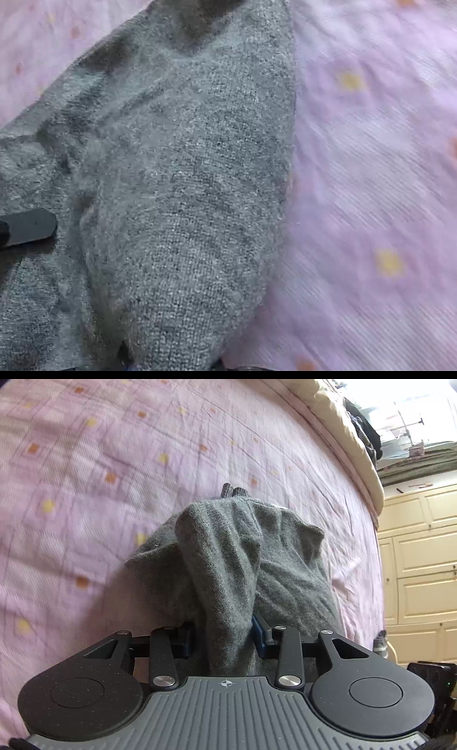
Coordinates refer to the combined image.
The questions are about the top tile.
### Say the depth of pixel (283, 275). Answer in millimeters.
179 mm.

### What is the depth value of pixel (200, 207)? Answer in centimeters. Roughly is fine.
Depth: 13 cm.

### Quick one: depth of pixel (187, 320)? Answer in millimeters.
Estimated at 114 mm.

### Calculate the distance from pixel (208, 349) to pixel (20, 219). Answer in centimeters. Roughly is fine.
14 cm

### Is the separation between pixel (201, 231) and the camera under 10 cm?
No

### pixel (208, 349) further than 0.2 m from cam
No

